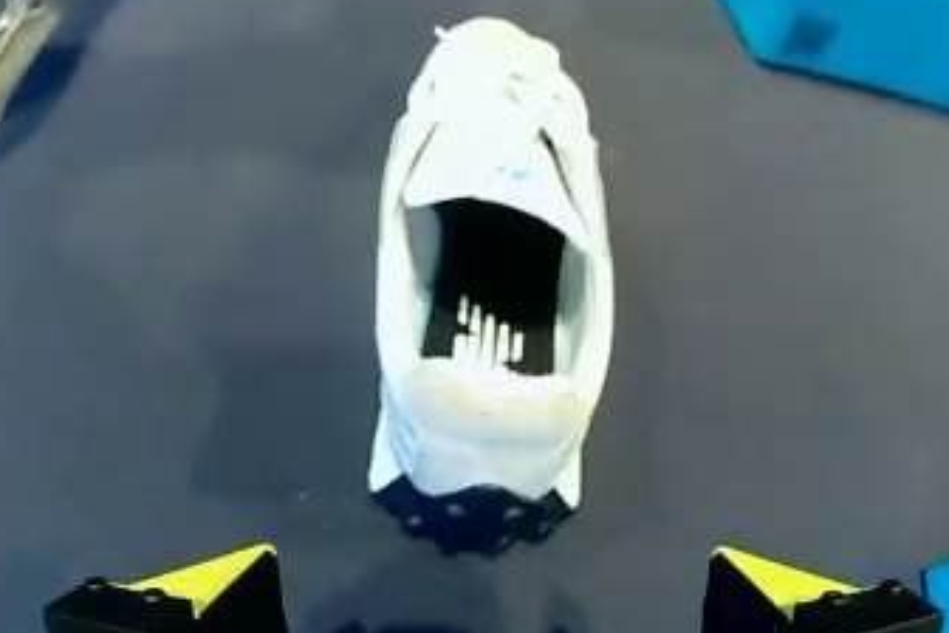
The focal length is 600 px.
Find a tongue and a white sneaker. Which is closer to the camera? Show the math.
Tongue: at (467, 162), depth ≈ 20.9 cm
White sneaker: at (492, 238), depth ≈ 27.0 cm
Comparison: 20.9 < 27.0
Closer: tongue
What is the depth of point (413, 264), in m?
0.220
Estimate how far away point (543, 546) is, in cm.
25.9
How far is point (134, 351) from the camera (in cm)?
27.7
